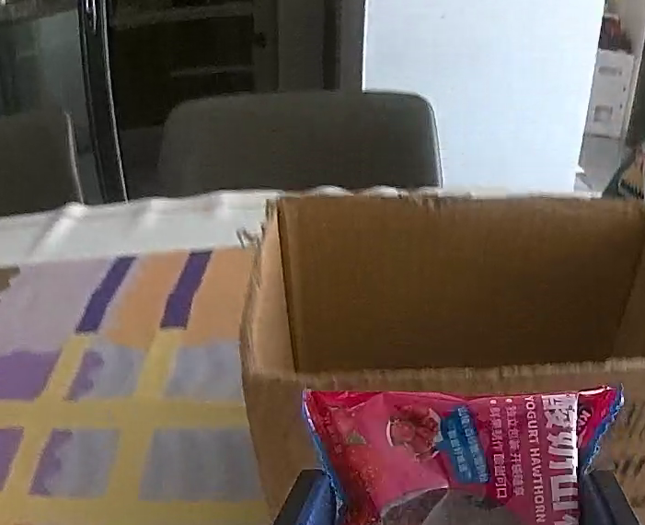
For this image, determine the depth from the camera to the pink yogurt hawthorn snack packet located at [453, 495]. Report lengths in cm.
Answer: About 10.9 centimetres
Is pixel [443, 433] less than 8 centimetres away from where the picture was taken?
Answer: No
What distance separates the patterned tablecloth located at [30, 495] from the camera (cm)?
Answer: About 32.5 centimetres
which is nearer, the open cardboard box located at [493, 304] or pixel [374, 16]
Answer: The open cardboard box located at [493, 304]
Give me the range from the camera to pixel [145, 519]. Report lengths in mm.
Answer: About 307 millimetres
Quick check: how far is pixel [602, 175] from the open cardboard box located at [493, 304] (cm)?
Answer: About 286.1 centimetres
